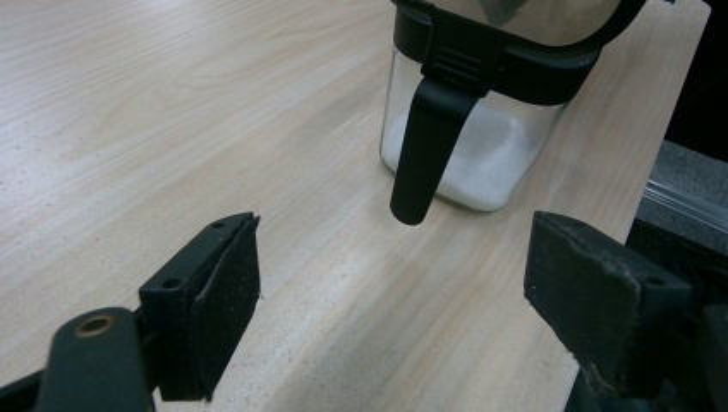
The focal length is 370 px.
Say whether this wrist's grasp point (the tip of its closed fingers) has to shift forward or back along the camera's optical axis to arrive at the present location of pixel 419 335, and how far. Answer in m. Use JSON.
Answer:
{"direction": "forward", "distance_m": 0.032}

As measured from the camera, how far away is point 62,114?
0.208 metres

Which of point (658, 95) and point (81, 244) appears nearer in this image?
point (81, 244)

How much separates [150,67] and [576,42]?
246mm

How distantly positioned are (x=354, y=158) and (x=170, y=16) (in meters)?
0.204

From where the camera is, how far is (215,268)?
7.3 centimetres

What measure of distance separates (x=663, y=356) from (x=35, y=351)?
0.184 metres

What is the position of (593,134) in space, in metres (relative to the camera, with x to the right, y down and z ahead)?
(0.144, -0.045, 0.233)

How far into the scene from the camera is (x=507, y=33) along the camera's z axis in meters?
0.104

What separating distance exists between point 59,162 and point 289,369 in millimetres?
159

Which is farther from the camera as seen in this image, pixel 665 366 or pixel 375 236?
pixel 375 236

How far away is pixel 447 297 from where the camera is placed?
156mm

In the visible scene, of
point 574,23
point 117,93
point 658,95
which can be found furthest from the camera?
point 658,95

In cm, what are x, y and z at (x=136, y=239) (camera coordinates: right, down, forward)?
(-10.0, 1.5, 16.2)

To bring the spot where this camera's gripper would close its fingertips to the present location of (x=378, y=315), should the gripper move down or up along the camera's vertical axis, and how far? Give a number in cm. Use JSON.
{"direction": "down", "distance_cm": 3.6}

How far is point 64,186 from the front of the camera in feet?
0.580

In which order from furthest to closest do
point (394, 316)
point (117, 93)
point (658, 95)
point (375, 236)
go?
point (658, 95) > point (117, 93) > point (375, 236) > point (394, 316)

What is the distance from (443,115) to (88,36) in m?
0.272

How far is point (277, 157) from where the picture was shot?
200mm

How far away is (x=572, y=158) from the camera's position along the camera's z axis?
8.54 inches

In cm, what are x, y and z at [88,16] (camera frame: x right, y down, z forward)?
(-20.5, -14.1, 27.5)

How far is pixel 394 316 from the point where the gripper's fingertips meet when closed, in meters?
0.052

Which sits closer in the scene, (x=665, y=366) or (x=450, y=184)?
(x=665, y=366)

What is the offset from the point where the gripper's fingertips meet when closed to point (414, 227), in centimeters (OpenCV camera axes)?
(1.4, 0.3, 6.4)

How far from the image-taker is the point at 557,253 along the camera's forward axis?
86mm

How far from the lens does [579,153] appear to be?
0.723ft

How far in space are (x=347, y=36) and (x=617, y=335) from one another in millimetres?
273
